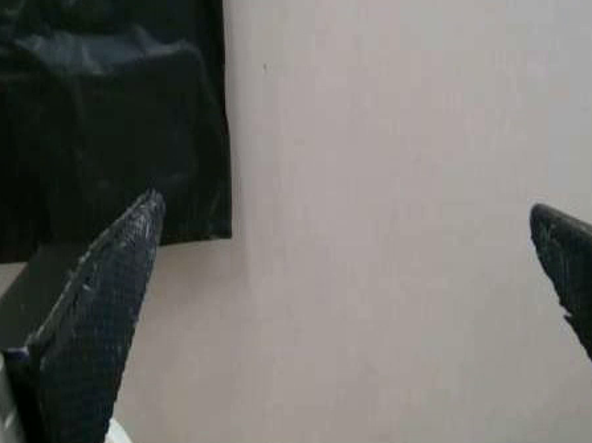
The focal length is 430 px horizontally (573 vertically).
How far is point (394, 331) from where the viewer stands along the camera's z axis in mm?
549

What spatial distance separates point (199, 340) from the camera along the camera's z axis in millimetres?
550

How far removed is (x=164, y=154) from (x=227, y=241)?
0.117 m

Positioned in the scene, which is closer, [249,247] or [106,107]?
[106,107]

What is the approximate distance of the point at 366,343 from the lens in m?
0.553

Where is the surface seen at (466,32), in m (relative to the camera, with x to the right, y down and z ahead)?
(0.181, -0.151, 0.451)

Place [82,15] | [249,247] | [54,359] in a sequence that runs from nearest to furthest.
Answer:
[54,359]
[82,15]
[249,247]

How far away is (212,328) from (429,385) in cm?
28.9

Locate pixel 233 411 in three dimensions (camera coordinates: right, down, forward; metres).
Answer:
(-0.085, 0.191, 0.580)

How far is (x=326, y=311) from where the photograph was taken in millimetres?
540

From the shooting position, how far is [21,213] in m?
0.401

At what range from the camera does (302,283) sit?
53.0cm

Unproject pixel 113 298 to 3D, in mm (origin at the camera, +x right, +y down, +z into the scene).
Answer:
(-39, 12, 91)

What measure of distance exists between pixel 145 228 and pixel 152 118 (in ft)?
1.132

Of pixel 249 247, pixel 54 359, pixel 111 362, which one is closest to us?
pixel 54 359

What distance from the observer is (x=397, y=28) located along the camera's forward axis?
1.476 feet

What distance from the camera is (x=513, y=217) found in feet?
1.667

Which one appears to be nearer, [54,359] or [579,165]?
[54,359]

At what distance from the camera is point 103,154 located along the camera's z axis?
1.333 feet

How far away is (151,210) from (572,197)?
0.531 meters

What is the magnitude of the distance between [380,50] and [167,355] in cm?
38.4

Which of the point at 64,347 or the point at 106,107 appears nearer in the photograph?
the point at 64,347

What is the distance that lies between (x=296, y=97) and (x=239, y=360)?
26.4 centimetres
